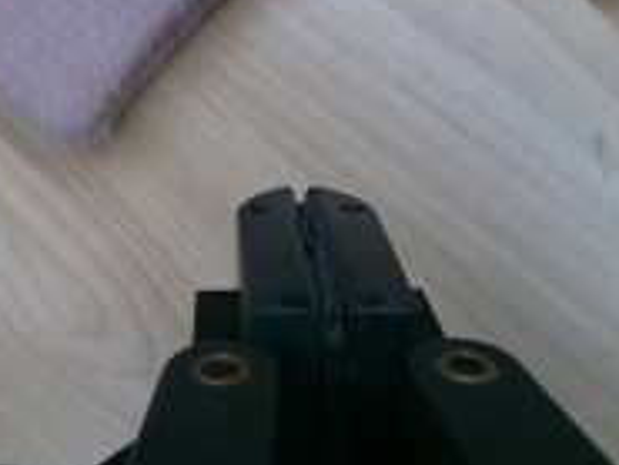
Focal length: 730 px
How far away does point x=617, y=356 sit from the point where this was shot?
A: 15.6 cm
B: 30.8 cm

A

How far is point x=473, y=393 from where the picture was taken?
A: 6.8 cm
B: 3.6 cm

A

What's the z-distance of point x=128, y=138 from the camera?
A: 16.4 cm
B: 8.2 cm

A

What is the depth value of point x=359, y=239?
A: 6.3 cm
B: 4.3 cm
C: 9.3 cm

C

